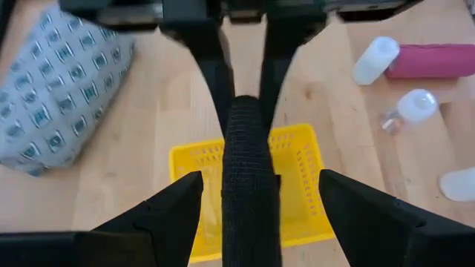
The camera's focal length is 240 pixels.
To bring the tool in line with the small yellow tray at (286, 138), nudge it right.
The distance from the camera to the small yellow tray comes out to 262 mm.
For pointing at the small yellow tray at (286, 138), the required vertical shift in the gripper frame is down.
